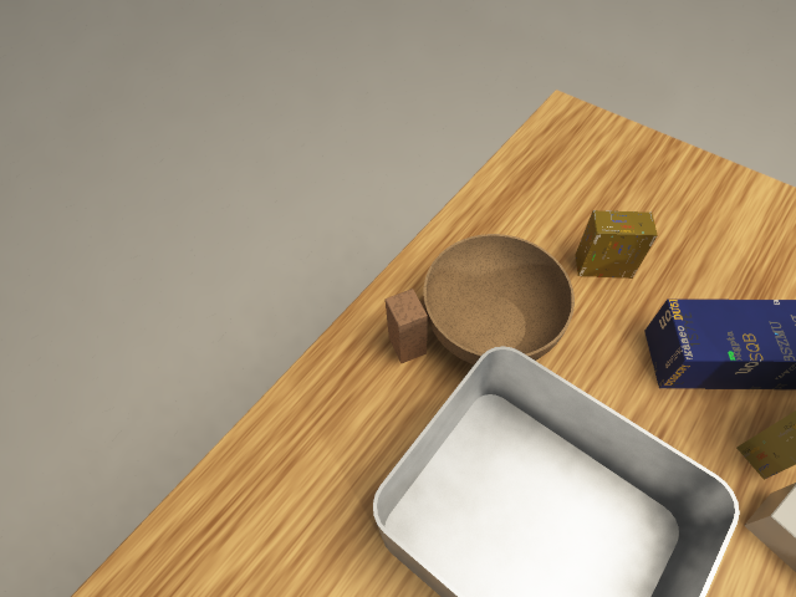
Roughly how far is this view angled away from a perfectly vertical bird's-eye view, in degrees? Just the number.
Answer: 33
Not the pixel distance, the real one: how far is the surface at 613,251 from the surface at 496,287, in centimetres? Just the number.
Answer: 11.7
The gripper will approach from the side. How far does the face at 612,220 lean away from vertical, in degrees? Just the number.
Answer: 90
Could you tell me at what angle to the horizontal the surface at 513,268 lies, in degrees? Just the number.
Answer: 59
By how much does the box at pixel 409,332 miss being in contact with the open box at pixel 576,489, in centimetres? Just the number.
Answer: 6.3
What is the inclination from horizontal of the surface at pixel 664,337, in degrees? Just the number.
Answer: 90
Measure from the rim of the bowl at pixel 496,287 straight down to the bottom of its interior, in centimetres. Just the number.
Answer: 5.7
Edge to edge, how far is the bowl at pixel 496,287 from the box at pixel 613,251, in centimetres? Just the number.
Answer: 4.4
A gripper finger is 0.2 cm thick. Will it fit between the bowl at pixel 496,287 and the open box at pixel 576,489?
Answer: Yep.
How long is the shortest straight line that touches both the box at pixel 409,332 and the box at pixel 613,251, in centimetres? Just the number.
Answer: 18.1
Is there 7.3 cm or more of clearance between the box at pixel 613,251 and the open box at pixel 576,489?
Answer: Yep.
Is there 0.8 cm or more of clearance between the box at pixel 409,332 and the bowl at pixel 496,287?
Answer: Nope.
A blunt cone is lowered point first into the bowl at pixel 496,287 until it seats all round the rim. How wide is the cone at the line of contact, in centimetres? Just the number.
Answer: 12.8
